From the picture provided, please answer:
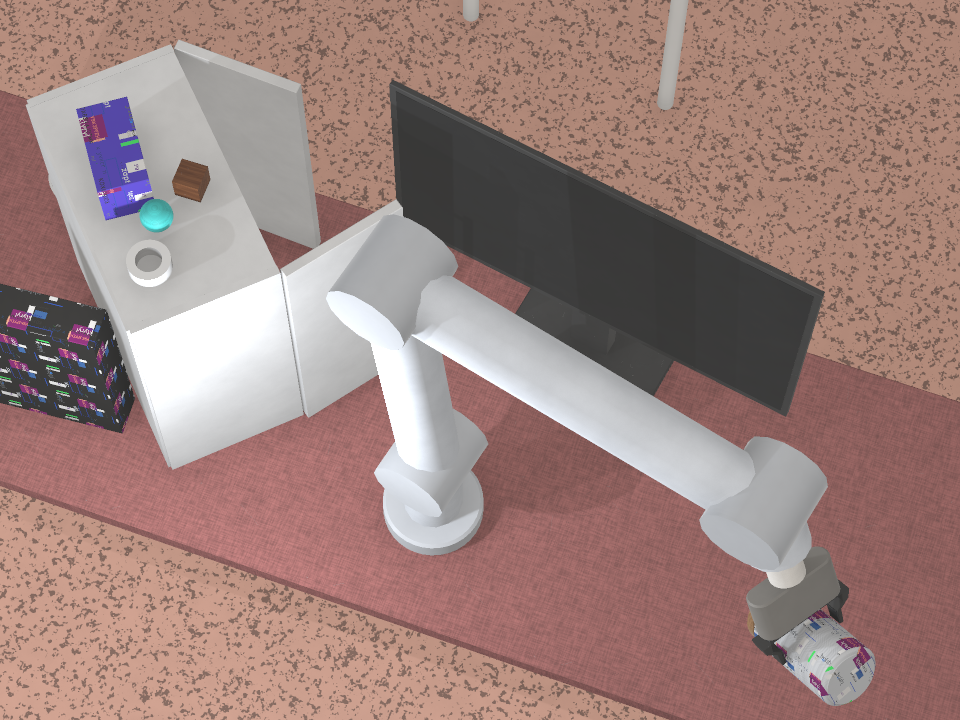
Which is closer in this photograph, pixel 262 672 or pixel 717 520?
pixel 717 520

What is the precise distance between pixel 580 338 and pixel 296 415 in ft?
1.295

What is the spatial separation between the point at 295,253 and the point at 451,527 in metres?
0.469

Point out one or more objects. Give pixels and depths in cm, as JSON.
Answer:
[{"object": "ball", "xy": [156, 215], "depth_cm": 285.6}, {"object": "jar", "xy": [826, 658], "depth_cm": 274.6}]

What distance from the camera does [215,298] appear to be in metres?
2.854

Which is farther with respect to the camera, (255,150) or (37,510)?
(37,510)

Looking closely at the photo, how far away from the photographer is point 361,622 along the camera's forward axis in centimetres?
382.8

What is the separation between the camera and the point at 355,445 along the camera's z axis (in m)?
3.241

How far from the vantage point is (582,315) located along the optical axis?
126.60 inches

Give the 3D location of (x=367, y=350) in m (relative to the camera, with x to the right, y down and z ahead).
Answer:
(-0.147, -0.012, 3.191)

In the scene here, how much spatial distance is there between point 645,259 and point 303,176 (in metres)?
0.493

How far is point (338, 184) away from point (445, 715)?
947 millimetres

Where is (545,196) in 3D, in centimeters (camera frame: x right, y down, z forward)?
(7.9, -19.8, 295.4)

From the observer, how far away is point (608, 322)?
3166 millimetres

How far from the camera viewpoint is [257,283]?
2.865 metres

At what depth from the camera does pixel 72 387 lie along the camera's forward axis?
3138mm

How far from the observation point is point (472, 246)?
10.455ft

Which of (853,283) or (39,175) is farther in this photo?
(853,283)
